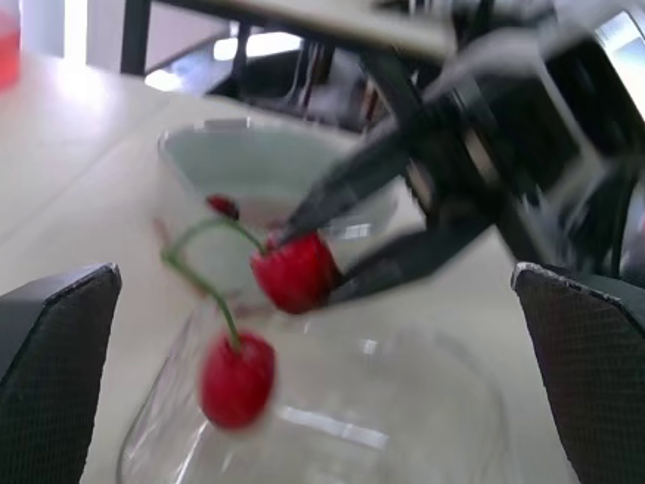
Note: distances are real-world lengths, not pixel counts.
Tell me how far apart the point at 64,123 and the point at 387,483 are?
18.43 inches

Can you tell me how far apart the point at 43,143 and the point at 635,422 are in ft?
1.808

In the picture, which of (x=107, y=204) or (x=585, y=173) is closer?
(x=585, y=173)

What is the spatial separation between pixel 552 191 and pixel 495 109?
0.103 ft

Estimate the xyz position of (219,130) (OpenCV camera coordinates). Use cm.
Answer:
(-8.4, -9.0, 46.4)

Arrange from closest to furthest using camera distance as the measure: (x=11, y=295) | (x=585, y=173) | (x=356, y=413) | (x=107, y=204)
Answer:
(x=11, y=295)
(x=585, y=173)
(x=356, y=413)
(x=107, y=204)

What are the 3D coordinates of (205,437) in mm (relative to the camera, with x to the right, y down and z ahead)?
(-59, 99, 289)

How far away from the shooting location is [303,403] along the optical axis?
327 mm

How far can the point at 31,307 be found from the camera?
0.070 meters

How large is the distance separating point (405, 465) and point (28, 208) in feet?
1.072

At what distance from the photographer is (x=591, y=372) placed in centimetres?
8.1

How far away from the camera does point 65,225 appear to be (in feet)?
1.376

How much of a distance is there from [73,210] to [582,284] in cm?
42.3

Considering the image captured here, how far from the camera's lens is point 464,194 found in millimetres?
205

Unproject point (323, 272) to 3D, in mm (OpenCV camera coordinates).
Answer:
(0, 10, 193)

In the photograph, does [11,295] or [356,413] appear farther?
[356,413]

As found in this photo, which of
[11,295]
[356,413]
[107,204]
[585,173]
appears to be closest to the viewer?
[11,295]

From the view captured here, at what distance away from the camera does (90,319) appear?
3.25 inches

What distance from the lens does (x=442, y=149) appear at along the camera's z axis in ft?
0.666

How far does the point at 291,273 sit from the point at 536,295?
0.341ft

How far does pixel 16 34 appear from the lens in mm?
602

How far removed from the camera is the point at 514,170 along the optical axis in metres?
0.193
